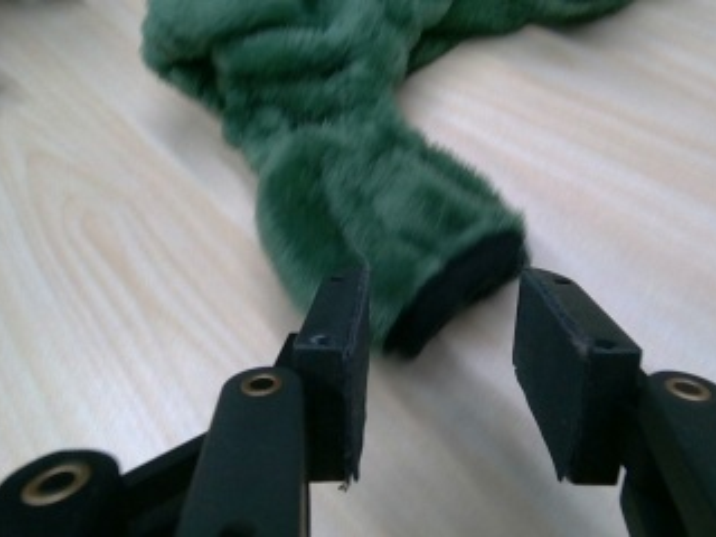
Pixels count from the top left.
Operator: is the spot at (437, 307) closer than 50 mm to the camera
Answer yes or no.
Robot: no
Operator: In terms of depth, which comes first from the camera: the spot at (305, 104) or the spot at (603, 394)? Answer in a sentence.
Robot: Checking the spot at (305, 104) against the spot at (603, 394), the one with less depth is the spot at (603, 394).
Operator: Checking: how far is the spot at (551, 352) from my camera right now? A rough figure will do. Answer in a sentence.
Robot: From the lens, the spot at (551, 352) is about 77 mm away.
Operator: For this image, determine the depth of the spot at (195, 66). A rough figure will do. Answer in a sentence.
Robot: Measured from the camera, the spot at (195, 66) is 182 mm away.
Operator: The spot at (144, 162) and the spot at (473, 345): which is further from the camera? Answer in a sentence.
Robot: In terms of distance to the camera, between the spot at (144, 162) and the spot at (473, 345) the larger belongs to the spot at (144, 162).
Operator: How much is the distance from the spot at (144, 162) to the spot at (195, 66)? A rough figure will do. Answer in a sentence.
Robot: The distance separating the spot at (144, 162) and the spot at (195, 66) is roughly 43 mm.
Operator: What's the distance between the spot at (603, 394) and the spot at (473, 345)? A rough figure will do. Answer in a sentence.
Robot: Taking depth into account, the spot at (603, 394) and the spot at (473, 345) are 68 mm apart.
